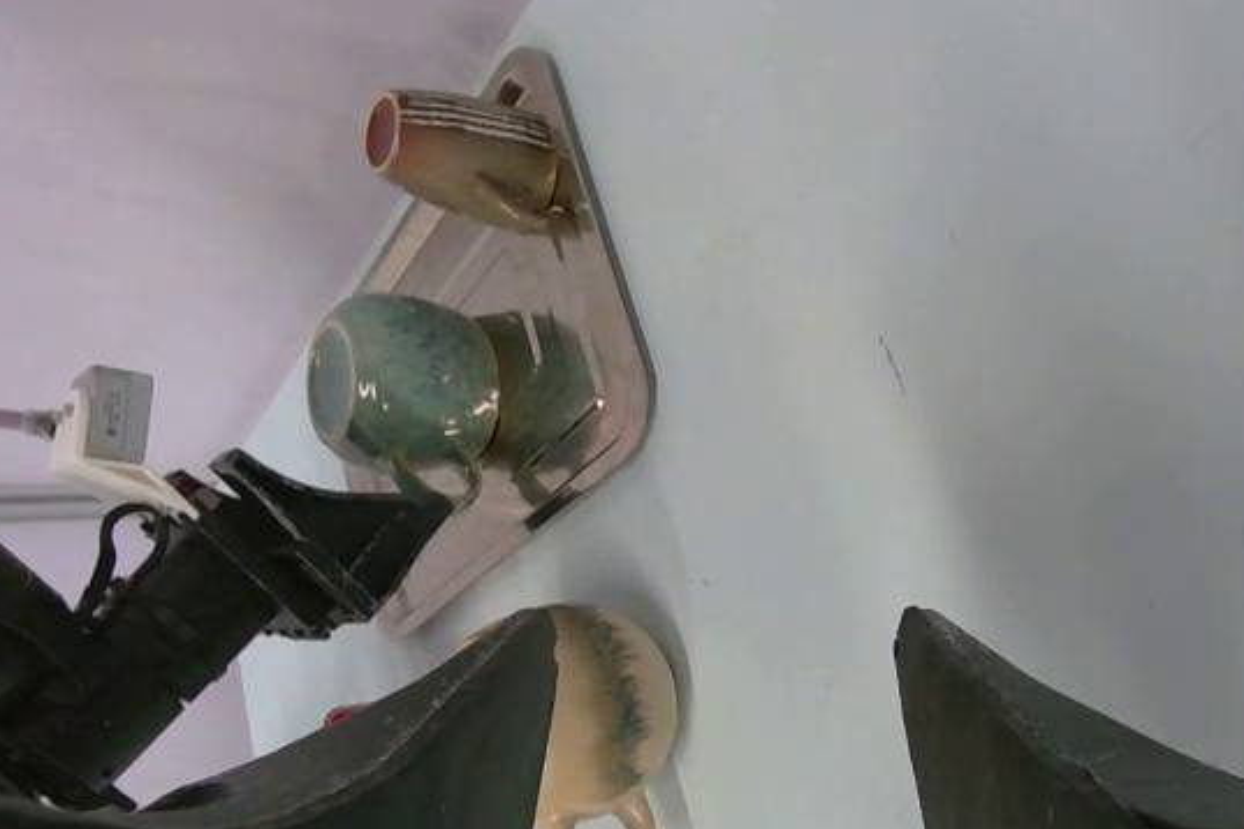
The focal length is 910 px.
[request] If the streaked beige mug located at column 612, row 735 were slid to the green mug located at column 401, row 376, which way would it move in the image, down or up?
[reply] up
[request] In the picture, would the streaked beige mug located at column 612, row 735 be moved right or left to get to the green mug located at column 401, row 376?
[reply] left
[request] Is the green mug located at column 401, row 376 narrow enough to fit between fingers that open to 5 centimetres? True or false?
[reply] false
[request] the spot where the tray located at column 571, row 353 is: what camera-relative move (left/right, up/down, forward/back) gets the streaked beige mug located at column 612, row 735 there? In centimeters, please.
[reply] left: 3.6 centimetres, up: 18.5 centimetres, forward: 10.2 centimetres
